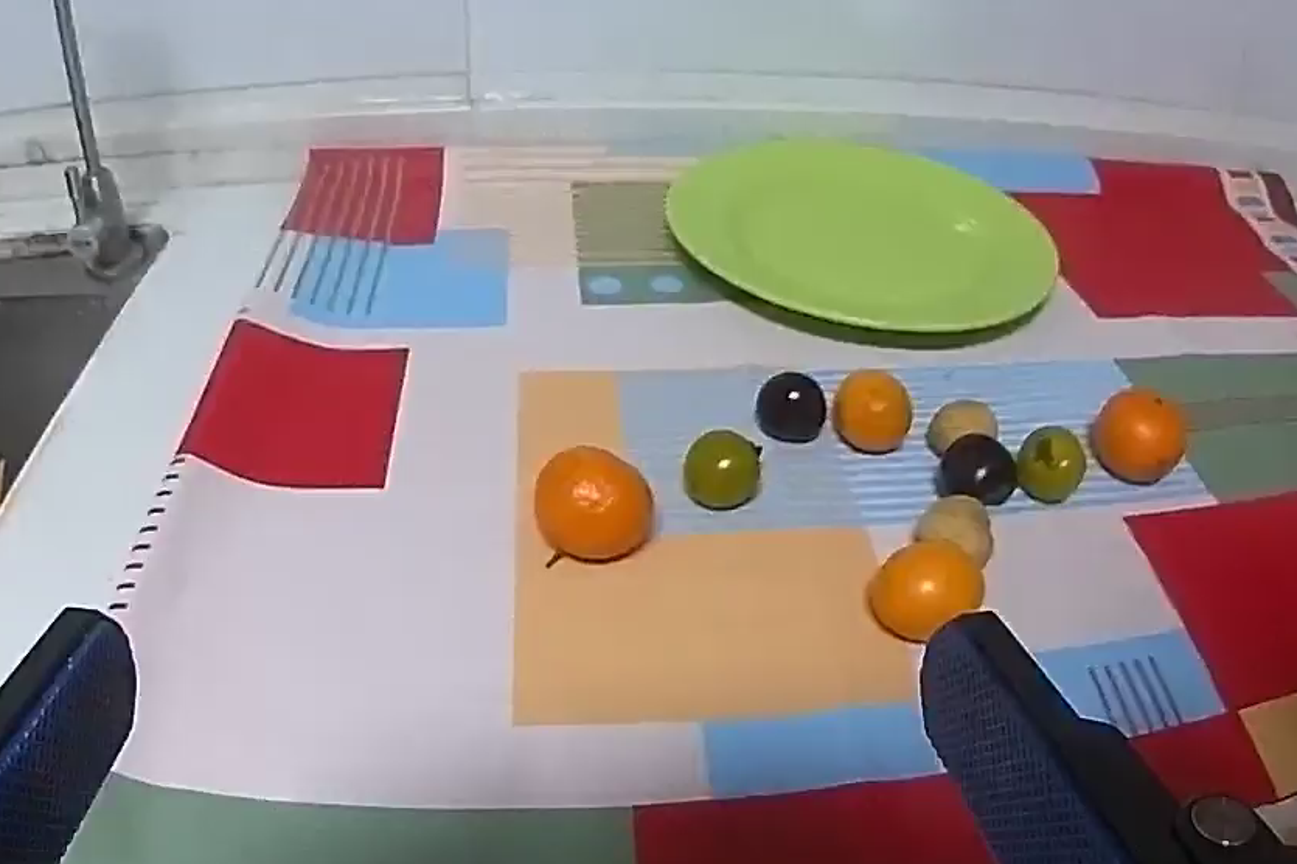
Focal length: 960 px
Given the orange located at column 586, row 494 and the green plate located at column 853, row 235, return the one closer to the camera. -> The orange.
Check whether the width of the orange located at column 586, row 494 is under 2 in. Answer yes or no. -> Yes.
